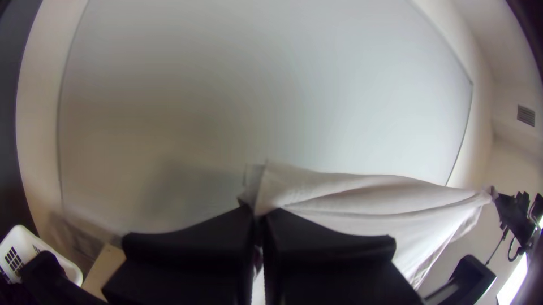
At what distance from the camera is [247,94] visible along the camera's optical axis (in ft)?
0.963

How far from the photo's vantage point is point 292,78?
0.979 ft

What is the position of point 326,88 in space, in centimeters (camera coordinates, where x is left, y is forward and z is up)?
(-11.8, 30.8, 11.6)

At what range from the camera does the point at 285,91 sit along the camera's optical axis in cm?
30.1

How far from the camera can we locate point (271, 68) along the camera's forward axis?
0.290 meters

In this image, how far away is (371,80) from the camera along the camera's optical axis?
1.038 feet

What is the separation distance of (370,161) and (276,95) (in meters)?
0.230

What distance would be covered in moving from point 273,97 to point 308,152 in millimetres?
110

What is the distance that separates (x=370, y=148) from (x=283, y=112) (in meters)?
0.192

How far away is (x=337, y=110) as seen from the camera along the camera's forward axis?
0.319 metres

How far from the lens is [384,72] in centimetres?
31.7

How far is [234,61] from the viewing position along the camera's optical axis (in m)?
0.274

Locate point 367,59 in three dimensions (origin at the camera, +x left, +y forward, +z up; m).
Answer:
(-0.218, 0.308, 0.192)

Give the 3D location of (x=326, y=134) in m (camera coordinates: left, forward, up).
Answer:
(-0.119, 0.324, 0.038)

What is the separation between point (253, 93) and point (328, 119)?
138 millimetres

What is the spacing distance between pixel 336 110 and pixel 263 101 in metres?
0.130

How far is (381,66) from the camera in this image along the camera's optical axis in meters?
0.314
